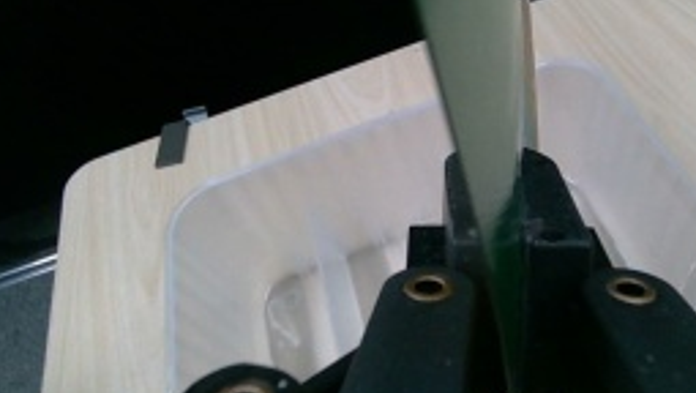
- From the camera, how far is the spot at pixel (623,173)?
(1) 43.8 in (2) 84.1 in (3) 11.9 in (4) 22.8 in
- 3
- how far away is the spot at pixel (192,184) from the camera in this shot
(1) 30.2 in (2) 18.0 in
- 2
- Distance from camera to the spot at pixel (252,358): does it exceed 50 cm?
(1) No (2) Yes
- 1
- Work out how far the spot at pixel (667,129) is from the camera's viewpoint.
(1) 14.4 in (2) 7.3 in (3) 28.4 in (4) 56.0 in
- 1
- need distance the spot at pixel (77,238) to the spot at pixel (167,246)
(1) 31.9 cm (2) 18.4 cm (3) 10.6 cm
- 2
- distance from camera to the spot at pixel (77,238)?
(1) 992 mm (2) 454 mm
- 2
